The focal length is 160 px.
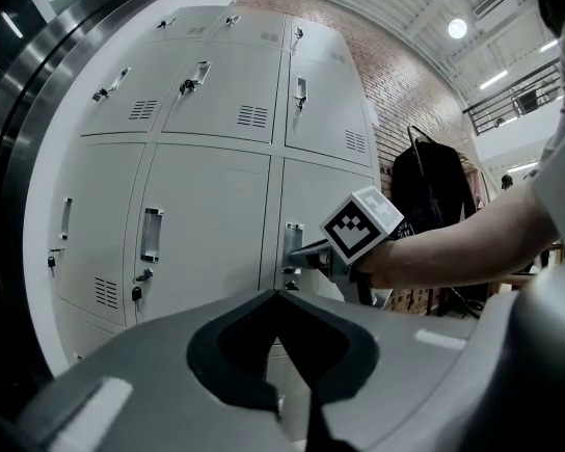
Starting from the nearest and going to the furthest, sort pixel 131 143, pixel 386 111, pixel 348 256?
1. pixel 348 256
2. pixel 131 143
3. pixel 386 111

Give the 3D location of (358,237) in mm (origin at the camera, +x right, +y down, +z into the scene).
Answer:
(94, 15, 186)

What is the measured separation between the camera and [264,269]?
1.011 ft

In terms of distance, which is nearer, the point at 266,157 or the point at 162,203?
the point at 162,203

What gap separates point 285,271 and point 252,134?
0.310 meters

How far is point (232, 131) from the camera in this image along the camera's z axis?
0.304 meters

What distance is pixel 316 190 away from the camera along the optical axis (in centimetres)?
34.9

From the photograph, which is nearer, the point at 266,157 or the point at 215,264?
the point at 215,264

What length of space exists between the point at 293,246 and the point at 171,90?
0.499 m

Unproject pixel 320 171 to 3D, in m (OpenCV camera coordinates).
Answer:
(0.091, -0.127, 0.355)

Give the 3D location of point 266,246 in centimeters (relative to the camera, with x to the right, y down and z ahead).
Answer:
(-3.2, 4.2, 31.2)

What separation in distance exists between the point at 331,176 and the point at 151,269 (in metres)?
0.447

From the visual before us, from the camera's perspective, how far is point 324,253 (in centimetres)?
25.0

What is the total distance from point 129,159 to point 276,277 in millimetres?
417

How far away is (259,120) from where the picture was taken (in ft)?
1.056

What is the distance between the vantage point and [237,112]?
1.012 feet

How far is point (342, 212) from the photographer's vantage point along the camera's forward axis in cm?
19.7

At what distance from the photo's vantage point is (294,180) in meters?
0.336

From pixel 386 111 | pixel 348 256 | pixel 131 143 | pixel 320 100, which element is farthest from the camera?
pixel 386 111

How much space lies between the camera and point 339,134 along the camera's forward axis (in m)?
0.379

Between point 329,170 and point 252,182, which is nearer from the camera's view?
point 252,182

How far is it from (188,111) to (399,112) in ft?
5.689

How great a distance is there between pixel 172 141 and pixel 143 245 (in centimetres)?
23.0
